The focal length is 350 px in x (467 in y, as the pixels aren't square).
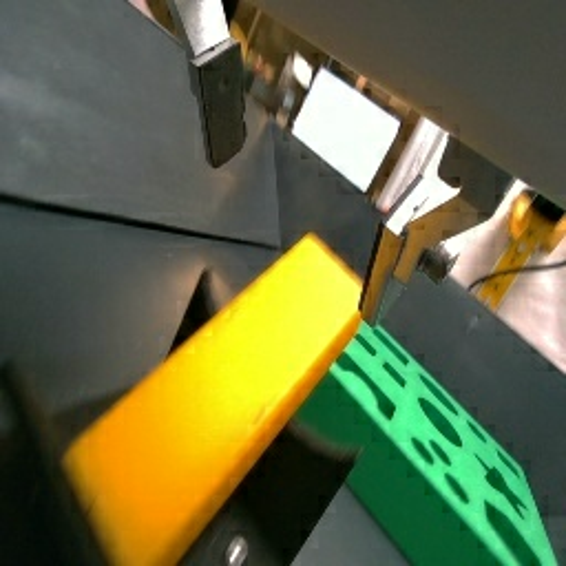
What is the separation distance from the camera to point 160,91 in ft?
1.42

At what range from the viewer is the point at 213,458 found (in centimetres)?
13.9

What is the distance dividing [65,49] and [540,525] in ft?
1.86

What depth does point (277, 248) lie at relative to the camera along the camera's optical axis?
65.6 cm

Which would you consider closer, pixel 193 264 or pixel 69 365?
pixel 69 365

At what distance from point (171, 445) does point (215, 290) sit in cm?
8.8

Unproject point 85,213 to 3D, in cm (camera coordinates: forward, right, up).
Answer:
(33.4, -18.7, 5.1)

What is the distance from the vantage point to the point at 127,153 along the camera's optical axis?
376mm

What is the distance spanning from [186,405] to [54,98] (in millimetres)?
286

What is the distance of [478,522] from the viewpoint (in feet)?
0.83

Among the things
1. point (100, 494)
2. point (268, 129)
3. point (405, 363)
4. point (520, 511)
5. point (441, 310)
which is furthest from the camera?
point (268, 129)

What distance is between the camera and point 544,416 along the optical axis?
1.593ft

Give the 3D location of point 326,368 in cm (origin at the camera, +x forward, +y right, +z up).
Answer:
(17.9, 2.6, -3.3)

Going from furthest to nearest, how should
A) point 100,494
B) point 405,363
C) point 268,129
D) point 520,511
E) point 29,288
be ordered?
1. point 268,129
2. point 405,363
3. point 520,511
4. point 29,288
5. point 100,494

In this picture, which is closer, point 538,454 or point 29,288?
point 29,288

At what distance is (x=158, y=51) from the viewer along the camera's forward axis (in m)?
0.44

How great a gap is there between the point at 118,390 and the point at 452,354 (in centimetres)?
49.5

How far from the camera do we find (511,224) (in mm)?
553

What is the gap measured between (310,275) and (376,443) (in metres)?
0.14

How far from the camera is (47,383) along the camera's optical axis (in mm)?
190

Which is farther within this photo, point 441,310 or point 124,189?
point 441,310

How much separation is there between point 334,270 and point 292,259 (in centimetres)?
2.5

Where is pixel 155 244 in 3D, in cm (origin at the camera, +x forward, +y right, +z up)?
(38.0, -13.3, 3.2)
